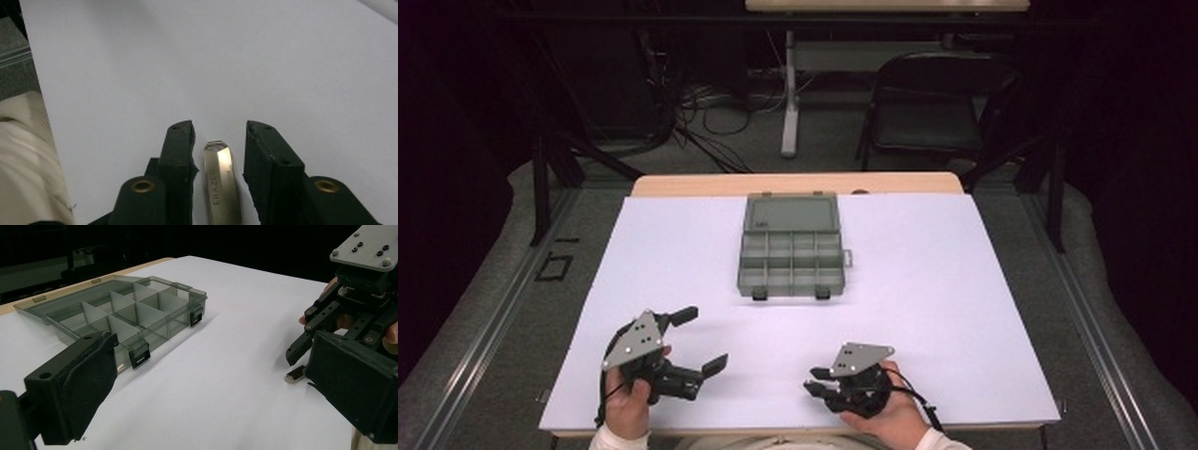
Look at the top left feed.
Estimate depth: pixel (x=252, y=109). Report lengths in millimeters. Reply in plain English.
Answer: Pixel (x=252, y=109) lies at roughly 141 millimeters from the camera.
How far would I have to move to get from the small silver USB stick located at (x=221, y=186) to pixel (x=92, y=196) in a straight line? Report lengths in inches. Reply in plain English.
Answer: A string stretched from the small silver USB stick located at (x=221, y=186) to pixel (x=92, y=196) would measure 2.2 inches.
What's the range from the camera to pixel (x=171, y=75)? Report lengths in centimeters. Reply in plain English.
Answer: Seen from the camera, pixel (x=171, y=75) lies at a depth of 15.7 centimeters.
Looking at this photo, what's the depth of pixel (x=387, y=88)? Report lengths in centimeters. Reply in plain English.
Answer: Measured from the camera, pixel (x=387, y=88) is 14.4 centimeters away.
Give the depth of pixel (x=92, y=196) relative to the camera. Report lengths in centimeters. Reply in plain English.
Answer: The estimated depth of pixel (x=92, y=196) from the camera is 11.6 centimeters.
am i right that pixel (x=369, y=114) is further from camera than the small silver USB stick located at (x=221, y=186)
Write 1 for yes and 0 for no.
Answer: 1
